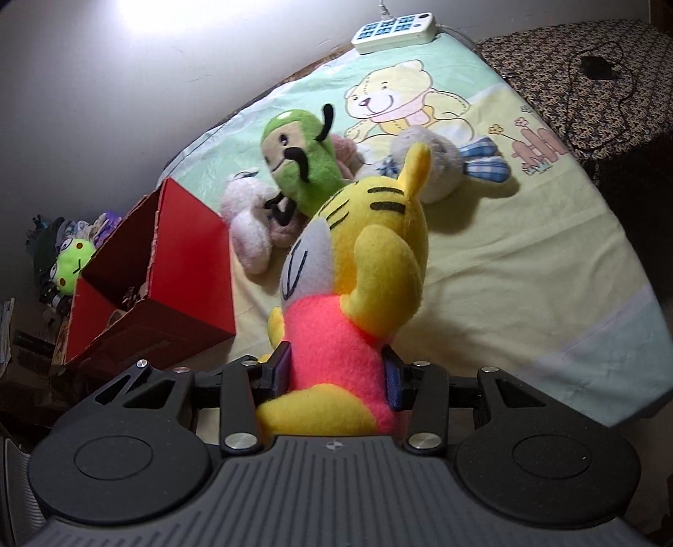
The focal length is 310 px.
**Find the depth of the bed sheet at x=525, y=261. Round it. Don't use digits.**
Twenty-four centimetres

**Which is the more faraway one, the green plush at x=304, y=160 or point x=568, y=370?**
The green plush at x=304, y=160

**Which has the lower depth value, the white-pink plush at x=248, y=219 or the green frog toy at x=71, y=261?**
The white-pink plush

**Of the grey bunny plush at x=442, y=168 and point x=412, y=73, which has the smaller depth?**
The grey bunny plush at x=442, y=168

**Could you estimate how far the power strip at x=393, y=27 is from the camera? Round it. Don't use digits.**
Forty-seven centimetres

